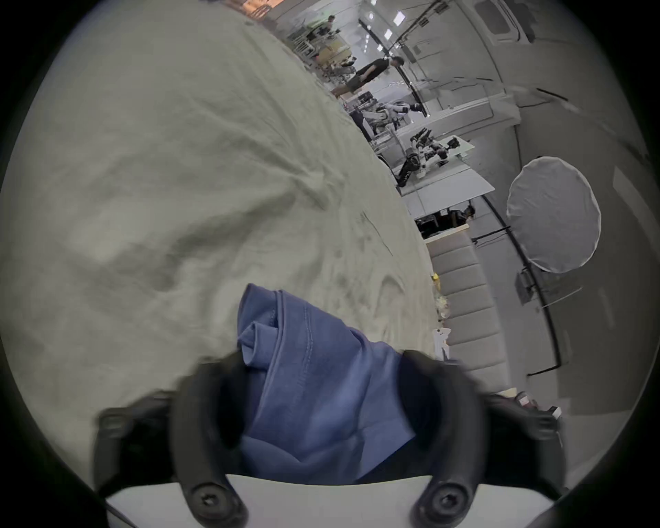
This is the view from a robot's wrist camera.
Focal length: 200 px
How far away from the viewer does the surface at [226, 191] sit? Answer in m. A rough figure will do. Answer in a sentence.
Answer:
Looking through the camera, the surface at [226, 191] is about 0.11 m away.
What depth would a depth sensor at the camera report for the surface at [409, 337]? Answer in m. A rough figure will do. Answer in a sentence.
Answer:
By my estimate, the surface at [409, 337] is 0.37 m from the camera.
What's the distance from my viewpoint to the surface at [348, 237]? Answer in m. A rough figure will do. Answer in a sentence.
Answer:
In camera coordinates, the surface at [348, 237] has a depth of 0.25 m.
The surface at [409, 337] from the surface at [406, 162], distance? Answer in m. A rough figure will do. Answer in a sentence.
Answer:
Taking depth into account, the surface at [409, 337] and the surface at [406, 162] are 2.91 m apart.
